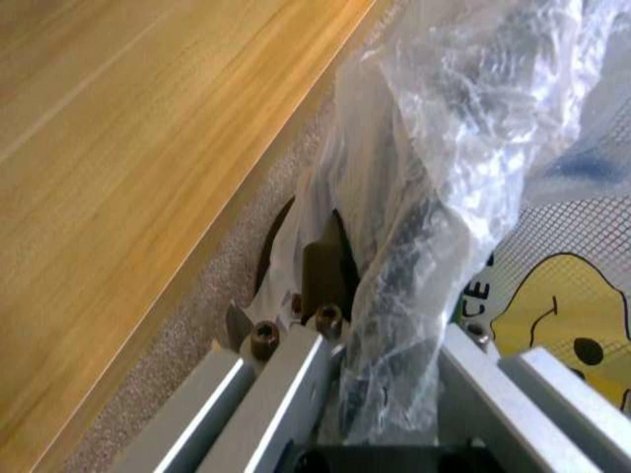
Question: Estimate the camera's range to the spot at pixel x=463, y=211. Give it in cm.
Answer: 8.9

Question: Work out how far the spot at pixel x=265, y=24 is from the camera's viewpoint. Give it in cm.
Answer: 30.6

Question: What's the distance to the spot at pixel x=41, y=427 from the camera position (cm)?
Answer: 19.5

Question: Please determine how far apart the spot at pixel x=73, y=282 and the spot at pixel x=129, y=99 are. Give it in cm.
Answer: 11.3

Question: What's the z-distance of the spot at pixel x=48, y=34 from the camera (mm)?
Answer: 248

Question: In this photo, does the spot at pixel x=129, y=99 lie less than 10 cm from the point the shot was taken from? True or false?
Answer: False

